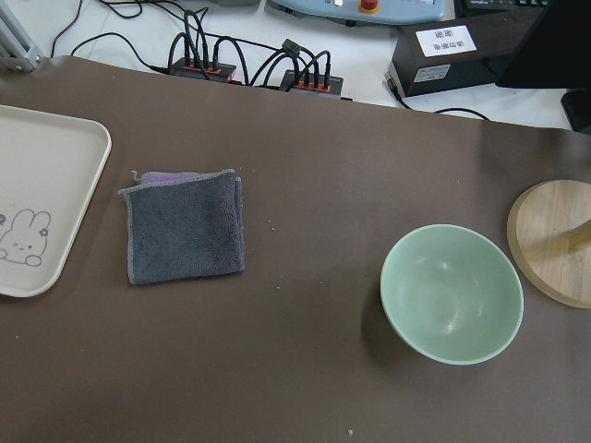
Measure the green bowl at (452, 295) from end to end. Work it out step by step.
Real span: about 13.2 cm
Edge pixels: (381, 294), (522, 294)
Span in pixels = 522 - 381 = 141 px
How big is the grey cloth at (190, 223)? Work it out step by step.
Real span: about 12.6 cm
Edge pixels: (128, 230), (241, 218)
Span in pixels = sqrt((241 - 128)^2 + (230 - 218)^2) = 114 px
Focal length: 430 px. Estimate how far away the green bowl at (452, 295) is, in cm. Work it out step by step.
Distance = focal length * real span / span in pixels = 430 * 13.2 / 141 = 40.3 cm
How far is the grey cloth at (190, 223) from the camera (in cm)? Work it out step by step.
Distance = focal length * real span / span in pixels = 430 * 12.6 / 114 = 47.5 cm
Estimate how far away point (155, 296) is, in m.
0.454
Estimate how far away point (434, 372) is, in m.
0.429
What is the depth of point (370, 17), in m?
0.700
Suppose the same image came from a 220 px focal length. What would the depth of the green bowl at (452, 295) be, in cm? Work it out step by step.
Distance = focal length * real span / span in pixels = 220 * 13.2 / 141 = 20.6 cm
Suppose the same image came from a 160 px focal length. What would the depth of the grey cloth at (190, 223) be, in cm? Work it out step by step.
Distance = focal length * real span / span in pixels = 160 * 12.6 / 114 = 17.7 cm
